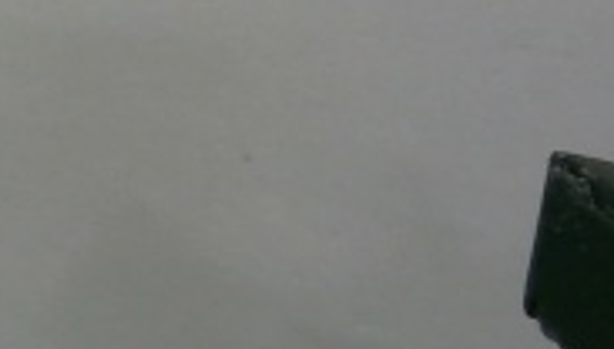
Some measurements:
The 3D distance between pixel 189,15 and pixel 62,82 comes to 36 mm.
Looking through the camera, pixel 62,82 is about 156 mm away.
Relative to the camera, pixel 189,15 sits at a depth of 172 mm.
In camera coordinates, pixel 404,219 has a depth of 155 mm.
